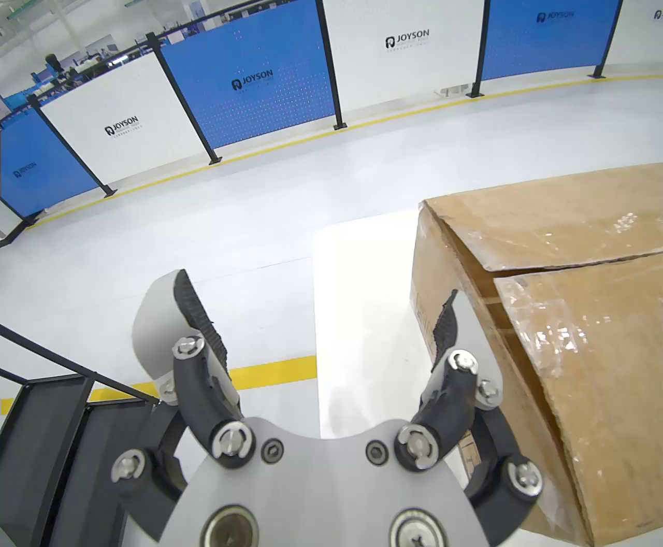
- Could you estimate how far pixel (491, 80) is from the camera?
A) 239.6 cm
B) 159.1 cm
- A
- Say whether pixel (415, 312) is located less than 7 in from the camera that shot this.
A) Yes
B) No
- B
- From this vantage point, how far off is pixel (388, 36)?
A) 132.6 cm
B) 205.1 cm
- B
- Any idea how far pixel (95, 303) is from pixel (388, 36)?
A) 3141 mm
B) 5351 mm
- A
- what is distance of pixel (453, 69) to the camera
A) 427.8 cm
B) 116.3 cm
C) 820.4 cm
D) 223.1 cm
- D
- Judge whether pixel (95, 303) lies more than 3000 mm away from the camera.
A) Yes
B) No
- B
